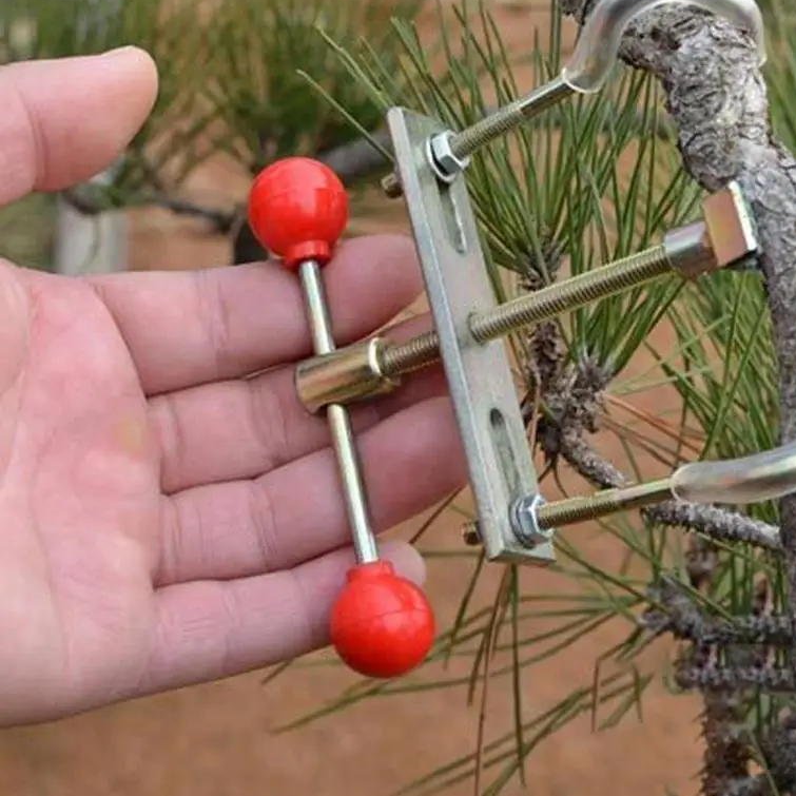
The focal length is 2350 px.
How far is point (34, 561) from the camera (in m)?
0.54
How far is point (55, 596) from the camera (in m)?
0.54
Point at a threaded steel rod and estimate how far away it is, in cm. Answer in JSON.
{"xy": [536, 309], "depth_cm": 45.5}
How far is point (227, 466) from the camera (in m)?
0.57
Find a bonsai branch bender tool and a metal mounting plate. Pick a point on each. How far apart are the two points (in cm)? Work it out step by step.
Bonsai branch bender tool: pixel (480, 332), depth ≈ 47.4 cm
Metal mounting plate: pixel (457, 345), depth ≈ 47.6 cm
Offset across the image ≈ 0.5 cm
Depth offset = 47.6 − 47.4 = 0.2 cm
Total distance = √(offset across the image² + depth offset²) = √(0.5² + 0.2²) = 0.5 cm
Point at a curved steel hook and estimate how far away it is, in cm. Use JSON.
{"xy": [713, 481], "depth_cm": 41.6}
